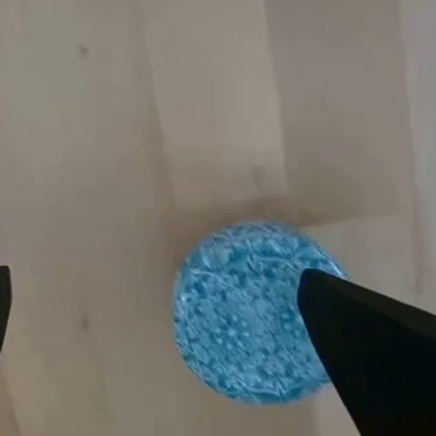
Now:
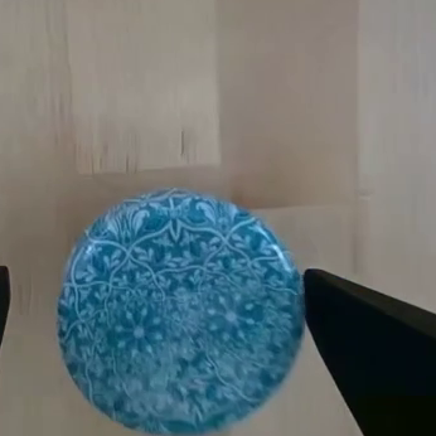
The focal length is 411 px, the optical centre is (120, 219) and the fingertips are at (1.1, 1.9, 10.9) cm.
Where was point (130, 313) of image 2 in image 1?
[224, 319]
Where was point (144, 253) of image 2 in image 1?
[231, 278]
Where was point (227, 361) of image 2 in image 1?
[299, 350]
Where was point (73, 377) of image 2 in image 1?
[188, 364]
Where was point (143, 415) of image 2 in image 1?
[239, 389]
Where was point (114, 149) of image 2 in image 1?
[200, 188]
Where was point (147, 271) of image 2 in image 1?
[234, 290]
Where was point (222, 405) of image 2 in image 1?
[298, 381]
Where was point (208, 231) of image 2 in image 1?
[277, 260]
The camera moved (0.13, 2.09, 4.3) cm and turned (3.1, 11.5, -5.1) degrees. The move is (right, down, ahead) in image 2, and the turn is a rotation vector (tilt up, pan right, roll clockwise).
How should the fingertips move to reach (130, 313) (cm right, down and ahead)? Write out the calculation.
Same point in image 1: (224, 319)
Lens distortion: small
Without the rotation = (224, 319) rotated by (-3.1, -11.5, 5.1) degrees = (130, 345)
Disparity in y = 345 − 313 = 32 px
Pixels from centre = 345 − 219 = 126 px
Depth = (focal length × move down − pixels from centre × move ahead) ÷ disparity = (411 × 2.09 − 126 × 4.3) ÷ 32 = (858.99 − 541.8) ÷ 32 = 317.19 ÷ 32 = 9.9 cm
Right of the camera = (x − centre x) × depth ÷ focal length = (130 − 120) × 9.9 ÷ 411 = 0.2 cm
Down from the camera = (y − centre y) × depth ÷ focal length = (313 − 219) × 9.9 ÷ 411 = 2.3 cm
Offset = (right, down, depth) − fingertips = (0.2, 2.3, 9.9) − (1.1, 1.9, 10.9) = (-0.9, 0.4, -1.0) cm
Would closing now pinch that exact spot? yes
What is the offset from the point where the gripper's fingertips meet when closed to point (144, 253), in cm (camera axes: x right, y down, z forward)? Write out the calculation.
Same point in image 1: (231, 278)
Lens distortion: small
Without the rotation = (231, 278) rotated by (-3.1, -11.5, 5.1) degrees = (140, 305)
Disparity in y = 305 − 253 = 52 px
Pixels from centre = 305 − 219 = 86 px
Depth = (focal length × move down − pixels from centre × move ahead) ÷ disparity = (411 × 2.09 − 86 × 4.3) ÷ 52 = (858.99 − 369.8) ÷ 52 = 489.19 ÷ 52 = 9.4 cm
Right of the camera = (x − centre x) × depth ÷ focal length = (144 − 120) × 9.4 ÷ 411 = 0.5 cm
Down from the camera = (y − centre y) × depth ÷ focal length = (253 − 219) × 9.4 ÷ 411 = 0.8 cm
Offset = (right, down, depth) − fingertips = (0.5, 0.8, 9.4) − (1.1, 1.9, 10.9) = (-0.6, -1.1, -1.5) cm
Would closing now pinch that exact spot? maybe
